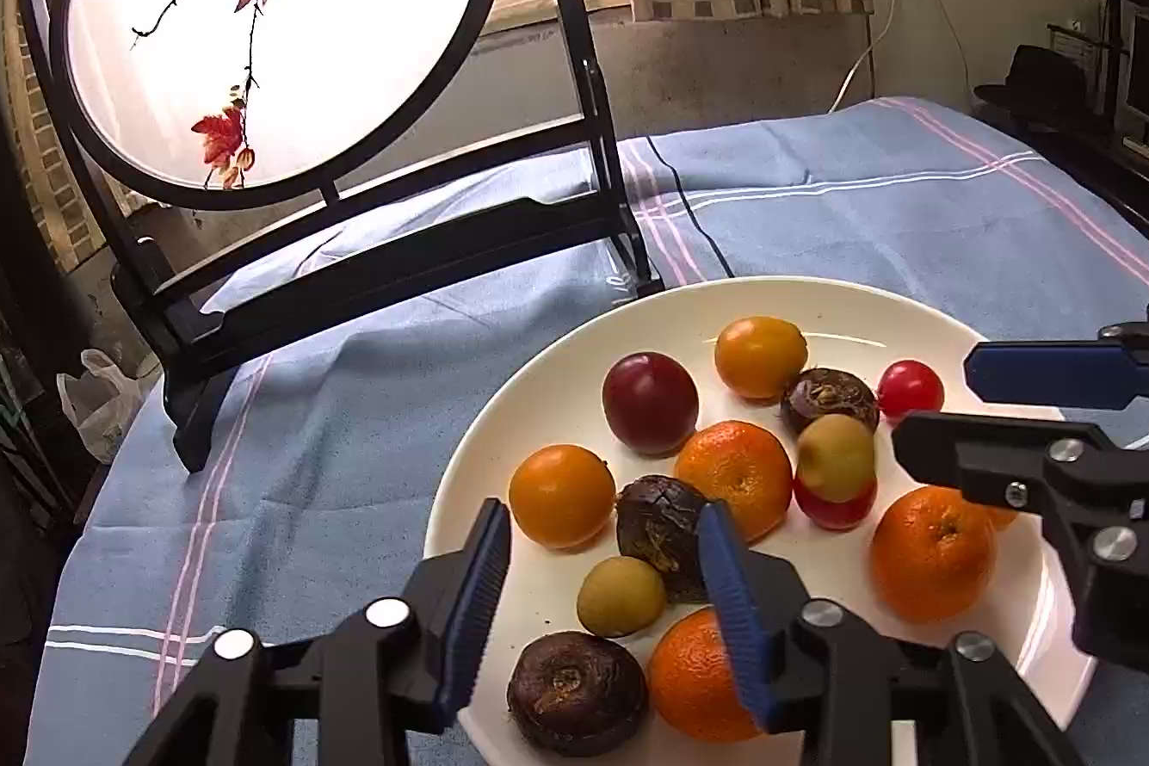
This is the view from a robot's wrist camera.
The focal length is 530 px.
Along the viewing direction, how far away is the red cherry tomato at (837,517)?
171 mm
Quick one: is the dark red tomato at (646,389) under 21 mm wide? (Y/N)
N
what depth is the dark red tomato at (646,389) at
209 mm
